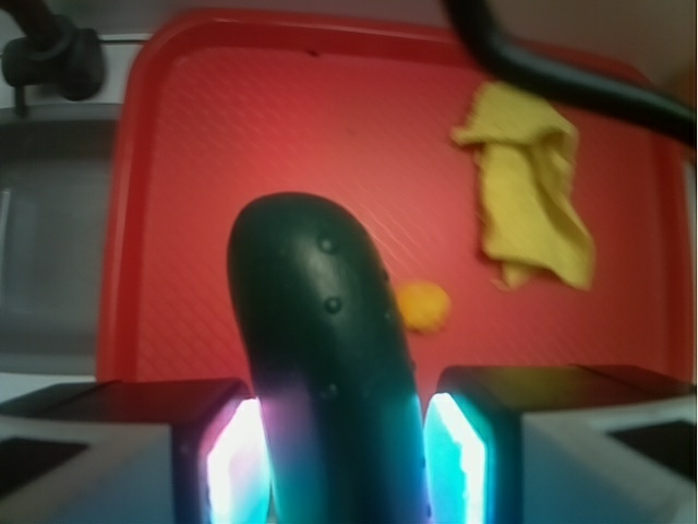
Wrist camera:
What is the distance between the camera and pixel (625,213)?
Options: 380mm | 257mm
257mm

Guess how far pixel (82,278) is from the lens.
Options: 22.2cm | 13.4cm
22.2cm

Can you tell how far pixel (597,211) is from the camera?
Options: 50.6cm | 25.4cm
25.4cm

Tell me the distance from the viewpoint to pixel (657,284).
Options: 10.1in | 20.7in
10.1in

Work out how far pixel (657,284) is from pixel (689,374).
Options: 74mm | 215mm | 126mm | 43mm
74mm

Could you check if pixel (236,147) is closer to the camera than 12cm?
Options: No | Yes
No

